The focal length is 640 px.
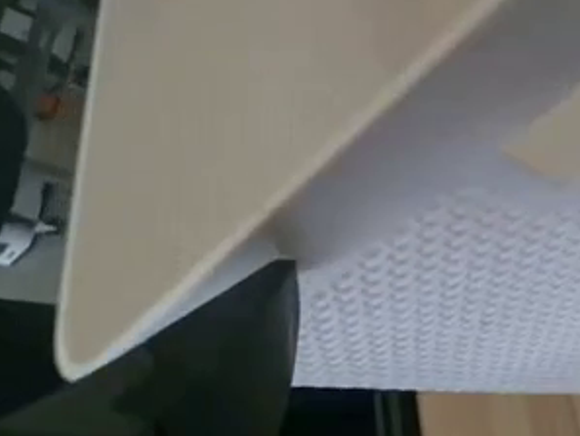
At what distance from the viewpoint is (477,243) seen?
11.8 cm

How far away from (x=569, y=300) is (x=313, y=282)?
7.2 cm

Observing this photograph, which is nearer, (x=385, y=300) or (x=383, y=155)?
(x=383, y=155)

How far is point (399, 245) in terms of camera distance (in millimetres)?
113

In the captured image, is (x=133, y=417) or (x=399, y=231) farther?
(x=399, y=231)

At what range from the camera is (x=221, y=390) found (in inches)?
2.86

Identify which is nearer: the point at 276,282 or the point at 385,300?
the point at 276,282

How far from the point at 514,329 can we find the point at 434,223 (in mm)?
63

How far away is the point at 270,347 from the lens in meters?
0.087

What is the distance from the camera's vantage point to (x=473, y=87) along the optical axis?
3.33 inches

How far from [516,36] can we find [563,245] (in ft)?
0.203

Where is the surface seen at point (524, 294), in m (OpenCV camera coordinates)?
(0.054, 0.018, 0.142)

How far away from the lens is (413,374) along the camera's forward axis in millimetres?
167

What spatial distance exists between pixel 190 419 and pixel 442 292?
0.078 metres

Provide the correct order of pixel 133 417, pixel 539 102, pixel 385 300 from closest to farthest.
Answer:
pixel 133 417, pixel 539 102, pixel 385 300

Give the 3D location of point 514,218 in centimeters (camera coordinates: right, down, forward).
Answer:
(4.2, 0.0, 11.3)

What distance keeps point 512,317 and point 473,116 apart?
3.08 inches

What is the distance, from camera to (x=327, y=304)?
0.125 meters

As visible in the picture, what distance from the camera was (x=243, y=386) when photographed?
0.078 metres

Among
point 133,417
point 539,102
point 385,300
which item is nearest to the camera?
point 133,417

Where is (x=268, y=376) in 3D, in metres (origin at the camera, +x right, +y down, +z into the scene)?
(-0.002, 0.021, 0.088)

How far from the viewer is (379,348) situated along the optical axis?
0.149 metres
